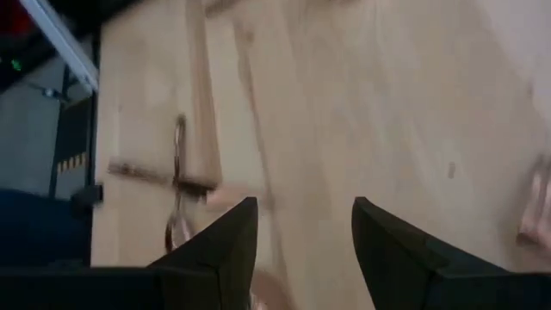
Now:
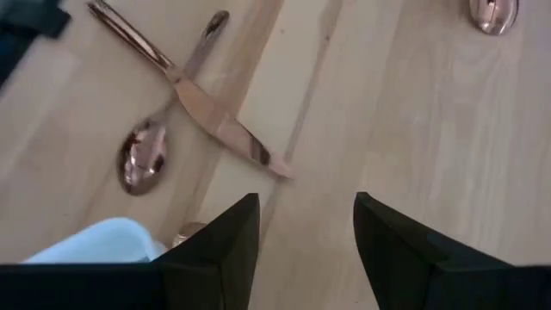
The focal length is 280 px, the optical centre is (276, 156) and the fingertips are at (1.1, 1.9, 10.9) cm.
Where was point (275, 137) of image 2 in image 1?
[253, 178]
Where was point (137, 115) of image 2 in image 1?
[164, 220]
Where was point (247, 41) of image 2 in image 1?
[203, 124]
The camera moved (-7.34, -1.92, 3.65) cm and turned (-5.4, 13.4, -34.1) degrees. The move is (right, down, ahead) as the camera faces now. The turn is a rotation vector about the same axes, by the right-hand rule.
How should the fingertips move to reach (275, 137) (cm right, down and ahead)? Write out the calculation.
Match in image 1: (253, 178)
Lens distortion: small
Without the rotation = (253, 178) rotated by (5.4, -13.4, 34.1) degrees = (187, 116)
Shift in x = 187 - 275 = -88 px
Pixels from centre = 187 - 276 = -89 px
Depth = (focal length * move right - pixels from centre * move ahead) / shift = (280 * (-7.34) - (-89) * 3.65) / (-88) = (-2055.2 - (-324.85)) / (-88) = -1730.35 / (-88) = 19.7 cm
Right of the camera = (x - centre x) * depth / focal length = (275 - 276) * 19.7 / 280 = -0.1 cm
Down from the camera = (y - centre y) * depth / focal length = (137 - 156) * 19.7 / 280 = -1.3 cm
Offset = (right, down, depth) - fingertips = (-0.1, -1.3, 19.7) - (1.1, 1.9, 10.9) = (-1.2, -3.2, 8.8) cm
If I closed now, would that point be between the fingertips? no
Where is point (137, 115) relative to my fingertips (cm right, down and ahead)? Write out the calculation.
Match in image 1: (164, 220)
Lens distortion: small
Without the rotation = (164, 220) rotated by (5.4, -13.4, 34.1) degrees = (71, 97)
Shift in x = 71 - 137 = -66 px
Pixels from centre = 71 - 276 = -205 px
Depth = (focal length * move right - pixels from centre * move ahead) / shift = (280 * (-7.34) - (-205) * 3.65) / (-66) = (-2055.2 - (-748.25)) / (-66) = -1306.95 / (-66) = 19.8 cm
Right of the camera = (x - centre x) * depth / focal length = (137 - 276) * 19.8 / 280 = -9.8 cm
Down from the camera = (y - centre y) * depth / focal length = (115 - 156) * 19.8 / 280 = -2.9 cm
Offset = (right, down, depth) - fingertips = (-9.8, -2.9, 19.8) - (1.1, 1.9, 10.9) = (-10.9, -4.8, 8.9) cm
If I closed now, would that point be between the fingertips? no
